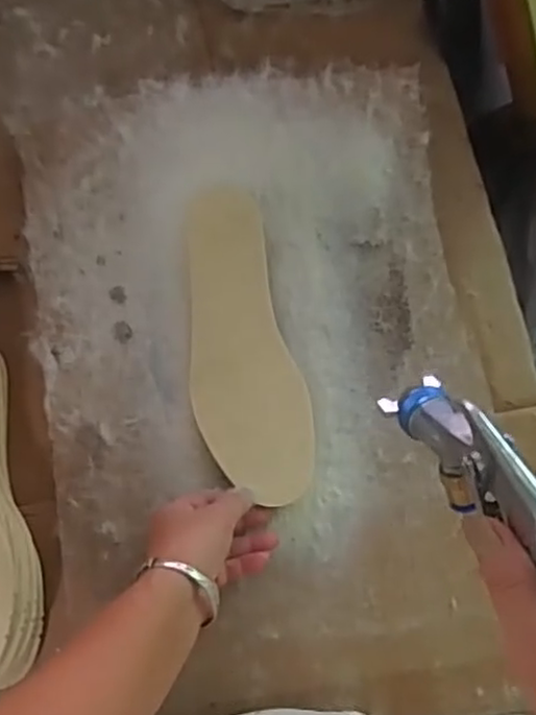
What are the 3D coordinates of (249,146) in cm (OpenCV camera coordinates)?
(-1.7, -18.0, 62.2)

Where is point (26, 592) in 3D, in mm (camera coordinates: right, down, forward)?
(-183, 178, 509)

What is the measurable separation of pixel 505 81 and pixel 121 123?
0.360 m

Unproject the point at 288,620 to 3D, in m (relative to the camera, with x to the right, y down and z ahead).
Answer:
(0.016, 0.212, 0.551)

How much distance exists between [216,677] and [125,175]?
1.386 feet

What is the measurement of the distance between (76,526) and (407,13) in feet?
1.872

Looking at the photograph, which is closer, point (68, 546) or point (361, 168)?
point (68, 546)

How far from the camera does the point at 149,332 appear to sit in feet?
1.911

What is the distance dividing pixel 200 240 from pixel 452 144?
0.834 ft

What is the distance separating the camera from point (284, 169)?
623 mm

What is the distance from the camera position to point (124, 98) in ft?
2.049

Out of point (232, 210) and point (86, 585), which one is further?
point (232, 210)

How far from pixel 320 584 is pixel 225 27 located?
518 mm

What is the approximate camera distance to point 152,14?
0.692 metres

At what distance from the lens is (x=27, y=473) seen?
1.879ft

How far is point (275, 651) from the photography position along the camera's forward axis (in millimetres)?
546

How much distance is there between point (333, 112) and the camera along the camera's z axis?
638 mm

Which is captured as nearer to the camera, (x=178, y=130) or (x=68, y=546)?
(x=68, y=546)

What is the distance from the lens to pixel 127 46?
0.676 meters

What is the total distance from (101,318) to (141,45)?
27.5 cm

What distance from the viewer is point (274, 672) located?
0.543 metres
